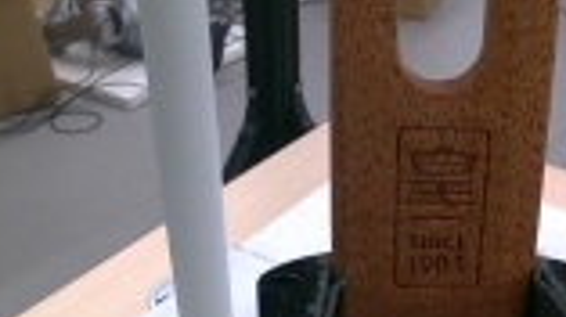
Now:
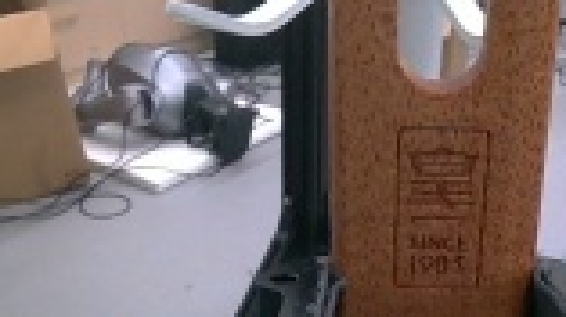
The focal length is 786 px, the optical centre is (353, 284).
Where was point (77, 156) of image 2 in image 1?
[46, 74]
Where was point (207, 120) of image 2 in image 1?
hidden
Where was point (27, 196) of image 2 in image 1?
out of view
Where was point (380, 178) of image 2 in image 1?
moved
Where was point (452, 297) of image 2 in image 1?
moved
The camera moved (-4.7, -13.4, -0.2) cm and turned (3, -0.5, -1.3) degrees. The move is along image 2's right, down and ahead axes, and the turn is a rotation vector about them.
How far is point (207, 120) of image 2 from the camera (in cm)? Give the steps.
In image 1: hidden, so can't triangulate
Estimated depth ≈ 246.7 cm
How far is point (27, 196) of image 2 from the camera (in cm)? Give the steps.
In image 1: out of view, so can't triangulate
Estimated depth ≈ 225.5 cm
